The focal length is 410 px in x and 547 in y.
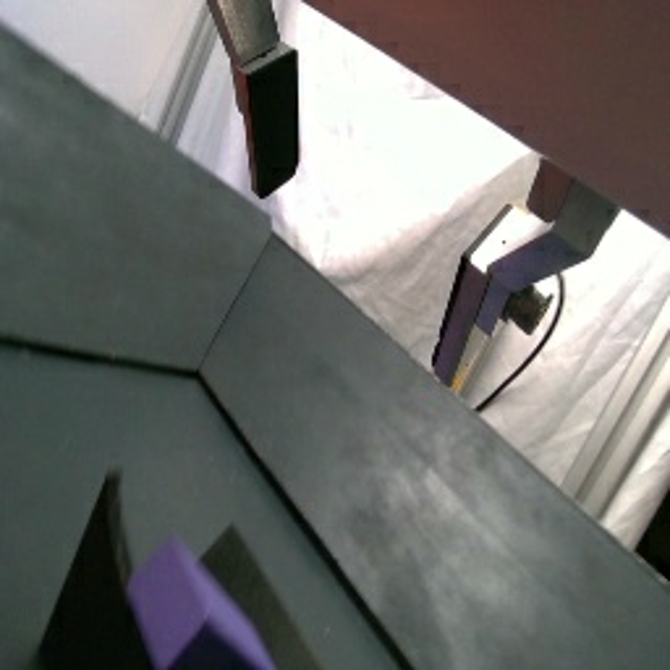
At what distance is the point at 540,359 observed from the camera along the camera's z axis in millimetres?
514

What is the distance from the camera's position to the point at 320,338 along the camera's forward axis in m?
0.508

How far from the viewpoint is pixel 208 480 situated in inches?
14.08

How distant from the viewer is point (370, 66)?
70.8 centimetres

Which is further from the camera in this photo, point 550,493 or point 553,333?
point 553,333

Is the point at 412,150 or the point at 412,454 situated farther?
the point at 412,150

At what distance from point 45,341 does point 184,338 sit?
0.145m

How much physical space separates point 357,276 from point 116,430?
1.287ft

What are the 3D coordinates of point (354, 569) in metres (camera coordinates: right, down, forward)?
(0.024, 0.152, 0.357)

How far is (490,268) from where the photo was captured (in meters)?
0.144

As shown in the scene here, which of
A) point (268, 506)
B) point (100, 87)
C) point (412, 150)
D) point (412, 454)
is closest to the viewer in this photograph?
point (268, 506)

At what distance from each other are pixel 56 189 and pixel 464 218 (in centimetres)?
47.8

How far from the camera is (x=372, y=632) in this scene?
33.7cm

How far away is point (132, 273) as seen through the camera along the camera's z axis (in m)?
0.420

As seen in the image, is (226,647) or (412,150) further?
(412,150)

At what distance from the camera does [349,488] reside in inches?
15.70

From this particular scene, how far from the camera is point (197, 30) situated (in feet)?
2.931

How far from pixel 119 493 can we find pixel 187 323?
0.310 m

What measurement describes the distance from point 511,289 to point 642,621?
1.099 feet

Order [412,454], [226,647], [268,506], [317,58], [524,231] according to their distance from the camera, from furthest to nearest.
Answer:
1. [317,58]
2. [412,454]
3. [268,506]
4. [226,647]
5. [524,231]

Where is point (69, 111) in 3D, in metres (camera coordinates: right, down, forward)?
(-0.244, -0.161, 0.384)

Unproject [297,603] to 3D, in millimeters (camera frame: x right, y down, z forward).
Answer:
(-23, 151, 309)

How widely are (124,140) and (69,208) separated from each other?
0.304 ft
